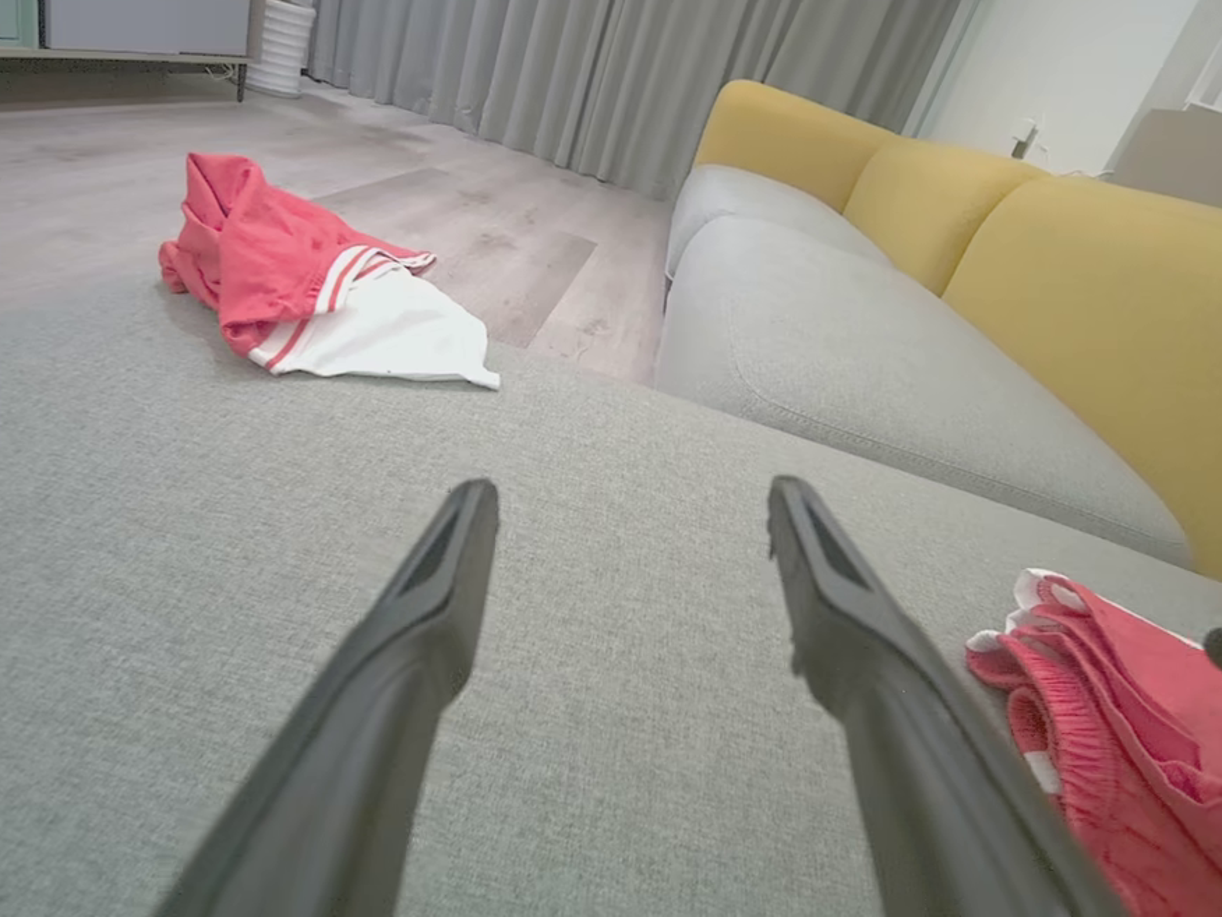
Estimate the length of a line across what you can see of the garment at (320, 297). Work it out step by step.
True size ≈ 19.2 cm
Edge pixels: (183, 226), (495, 388)
Apparent size = sqrt((495 - 183)^2 + (388 - 226)^2) = 352 px
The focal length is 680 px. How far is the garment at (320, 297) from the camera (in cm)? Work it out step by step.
Depth = focal length * true size / apparent size = 680 * 19.2 / 352 = 37.1 cm
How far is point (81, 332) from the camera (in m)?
0.34
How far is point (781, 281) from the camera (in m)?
1.01
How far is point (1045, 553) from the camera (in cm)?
43.6
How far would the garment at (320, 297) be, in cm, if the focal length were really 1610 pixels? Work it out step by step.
Depth = focal length * true size / apparent size = 1610 * 19.2 / 352 = 87.8 cm
